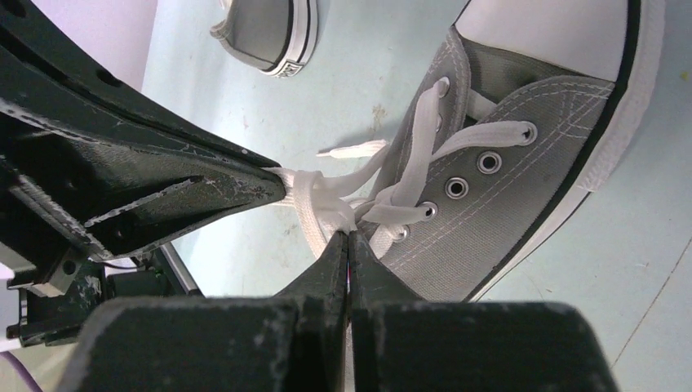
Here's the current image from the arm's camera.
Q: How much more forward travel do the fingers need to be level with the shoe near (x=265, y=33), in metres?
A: 0.173 m
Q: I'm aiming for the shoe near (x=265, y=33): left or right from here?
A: left
